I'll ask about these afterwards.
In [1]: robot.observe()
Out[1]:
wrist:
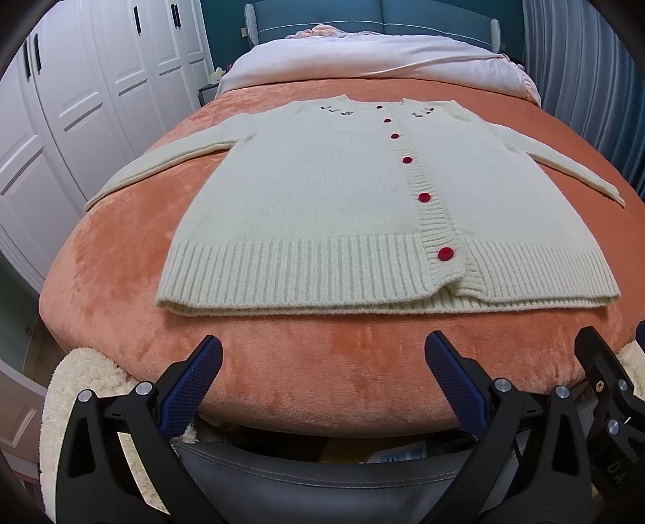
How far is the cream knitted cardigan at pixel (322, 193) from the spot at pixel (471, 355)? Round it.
20 centimetres

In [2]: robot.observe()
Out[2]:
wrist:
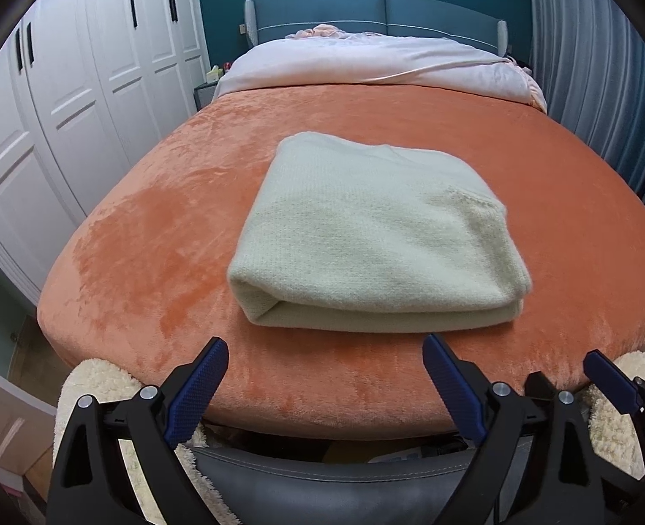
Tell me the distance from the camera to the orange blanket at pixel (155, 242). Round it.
28 centimetres

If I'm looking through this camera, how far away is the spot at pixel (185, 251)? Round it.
27 centimetres

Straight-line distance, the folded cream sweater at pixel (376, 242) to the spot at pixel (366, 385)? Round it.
11 centimetres

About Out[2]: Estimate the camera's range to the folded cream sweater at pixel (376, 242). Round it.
18 centimetres

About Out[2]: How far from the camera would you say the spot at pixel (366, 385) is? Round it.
18 centimetres

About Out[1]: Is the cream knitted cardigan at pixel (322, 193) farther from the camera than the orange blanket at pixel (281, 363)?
Yes

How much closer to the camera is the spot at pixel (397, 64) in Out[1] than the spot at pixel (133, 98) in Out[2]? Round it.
16 centimetres

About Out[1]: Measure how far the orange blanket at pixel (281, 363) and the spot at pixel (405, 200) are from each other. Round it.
19 centimetres

